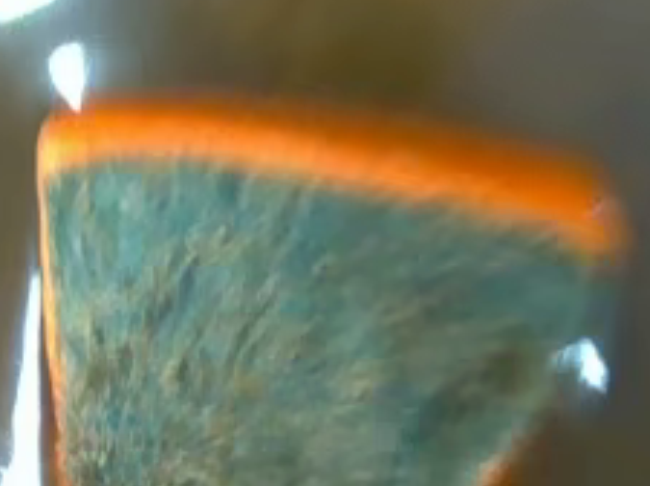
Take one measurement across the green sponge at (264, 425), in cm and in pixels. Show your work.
True span ≈ 4.7 cm
Edges: (56, 425), (533, 425)
Apparent span = 533 − 56 = 477 px
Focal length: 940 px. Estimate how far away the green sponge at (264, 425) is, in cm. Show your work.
Depth = focal length × true span ÷ apparent span = 940 × 4.7 ÷ 477 = 9.3 cm
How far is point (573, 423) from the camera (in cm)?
10.8
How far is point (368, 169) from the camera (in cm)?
8.6
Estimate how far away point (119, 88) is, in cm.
10.5
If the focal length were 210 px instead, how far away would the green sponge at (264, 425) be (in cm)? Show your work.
Depth = focal length × true span ÷ apparent span = 210 × 4.7 ÷ 477 = 2.1 cm
